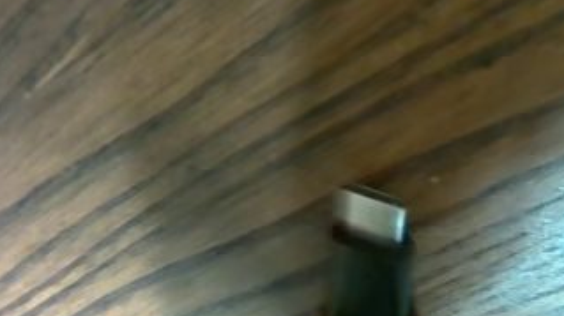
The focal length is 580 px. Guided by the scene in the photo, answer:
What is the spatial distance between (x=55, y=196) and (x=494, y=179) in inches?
2.71

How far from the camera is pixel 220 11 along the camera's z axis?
75 mm

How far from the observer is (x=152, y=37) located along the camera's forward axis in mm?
80

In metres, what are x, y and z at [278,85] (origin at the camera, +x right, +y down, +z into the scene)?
(0.000, -0.010, 0.078)

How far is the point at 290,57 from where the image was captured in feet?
0.247

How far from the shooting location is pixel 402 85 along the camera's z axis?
0.238 ft

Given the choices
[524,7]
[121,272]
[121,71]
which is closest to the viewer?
[524,7]

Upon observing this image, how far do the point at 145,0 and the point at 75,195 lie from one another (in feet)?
0.120

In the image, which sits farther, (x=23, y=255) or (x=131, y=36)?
(x=23, y=255)

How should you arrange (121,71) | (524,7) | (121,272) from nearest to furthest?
(524,7) → (121,71) → (121,272)

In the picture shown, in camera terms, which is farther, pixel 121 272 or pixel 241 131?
pixel 121 272

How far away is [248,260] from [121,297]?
0.027 m

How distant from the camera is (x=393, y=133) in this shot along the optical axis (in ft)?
0.251

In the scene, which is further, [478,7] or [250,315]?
[250,315]

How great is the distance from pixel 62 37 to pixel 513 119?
0.062 metres

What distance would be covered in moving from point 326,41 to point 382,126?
1.4 centimetres

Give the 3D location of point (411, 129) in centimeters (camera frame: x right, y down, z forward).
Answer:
(1.7, -0.4, 7.6)

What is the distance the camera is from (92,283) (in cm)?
10.7

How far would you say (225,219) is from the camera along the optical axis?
9.2cm

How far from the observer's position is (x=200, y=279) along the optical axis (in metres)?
0.100

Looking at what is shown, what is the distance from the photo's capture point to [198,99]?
8.2 centimetres

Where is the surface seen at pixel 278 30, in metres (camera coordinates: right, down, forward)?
(0.000, -0.016, 0.074)
